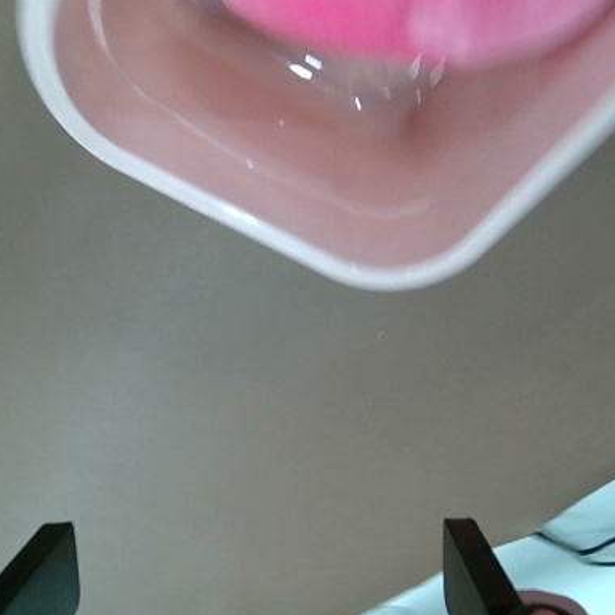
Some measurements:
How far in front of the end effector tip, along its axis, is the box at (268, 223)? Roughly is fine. 16 centimetres
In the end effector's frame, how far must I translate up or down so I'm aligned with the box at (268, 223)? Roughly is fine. up by 8 centimetres
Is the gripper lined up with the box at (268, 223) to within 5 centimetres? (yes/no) no
